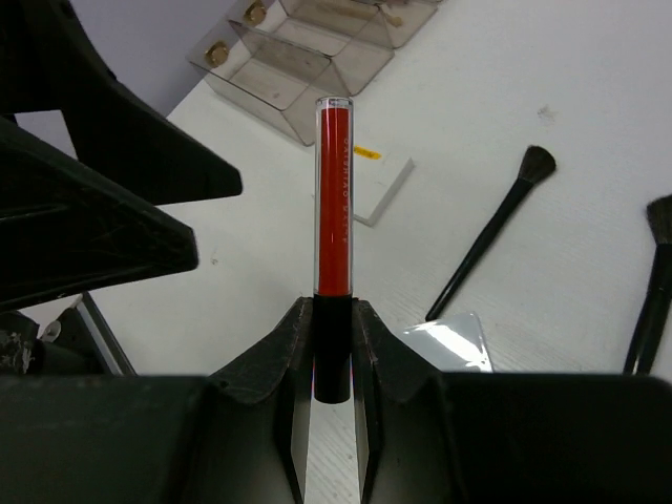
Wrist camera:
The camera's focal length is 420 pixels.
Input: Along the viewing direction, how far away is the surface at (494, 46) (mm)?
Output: 425 millimetres.
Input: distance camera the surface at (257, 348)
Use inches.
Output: 3.8 inches.
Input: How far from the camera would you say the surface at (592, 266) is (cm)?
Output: 29.5 centimetres.
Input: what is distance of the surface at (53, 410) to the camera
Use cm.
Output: 3.2 centimetres.
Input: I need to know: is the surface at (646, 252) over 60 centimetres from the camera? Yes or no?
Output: No.
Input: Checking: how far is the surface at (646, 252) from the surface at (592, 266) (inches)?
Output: 1.4 inches.
